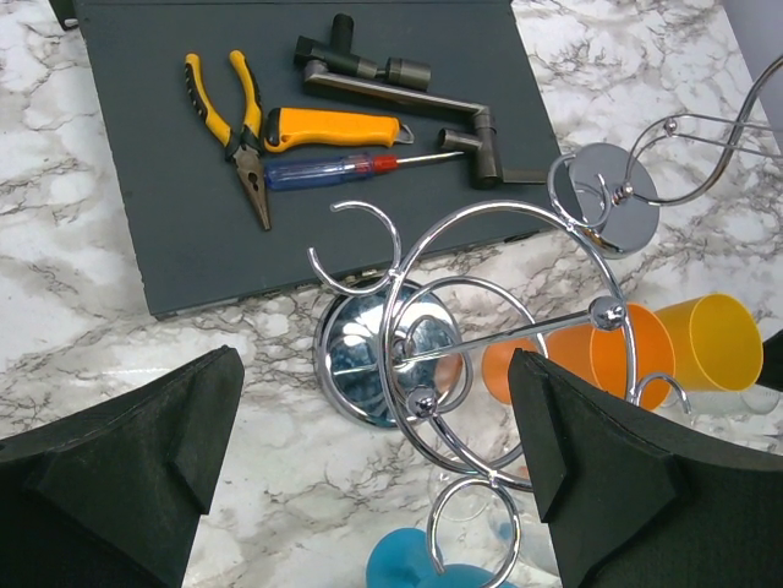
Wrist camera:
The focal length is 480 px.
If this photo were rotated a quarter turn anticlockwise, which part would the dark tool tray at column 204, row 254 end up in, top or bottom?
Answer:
bottom
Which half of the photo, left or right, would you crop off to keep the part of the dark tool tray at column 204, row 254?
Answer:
right
